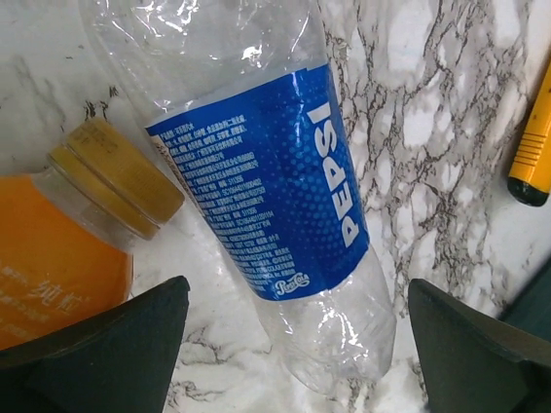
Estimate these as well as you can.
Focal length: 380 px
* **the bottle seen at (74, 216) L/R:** left
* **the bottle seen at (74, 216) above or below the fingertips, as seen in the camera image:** above
